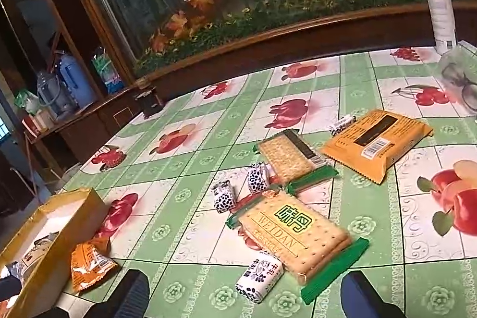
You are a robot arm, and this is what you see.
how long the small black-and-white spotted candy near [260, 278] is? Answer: 36 millimetres
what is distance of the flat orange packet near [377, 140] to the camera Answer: 262 millimetres
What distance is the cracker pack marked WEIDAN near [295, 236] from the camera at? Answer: 211 millimetres
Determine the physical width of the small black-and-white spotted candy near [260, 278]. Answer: 23 millimetres
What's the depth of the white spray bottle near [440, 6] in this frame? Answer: 342 millimetres
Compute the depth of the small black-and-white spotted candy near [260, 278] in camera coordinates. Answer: 200 millimetres
